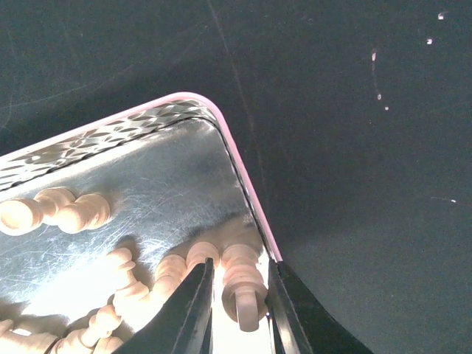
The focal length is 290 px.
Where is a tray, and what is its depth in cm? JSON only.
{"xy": [163, 158], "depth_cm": 13.3}
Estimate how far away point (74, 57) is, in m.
0.136
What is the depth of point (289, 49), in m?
0.141
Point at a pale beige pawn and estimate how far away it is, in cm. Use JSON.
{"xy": [89, 212], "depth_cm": 11.5}
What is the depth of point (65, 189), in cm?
12.5
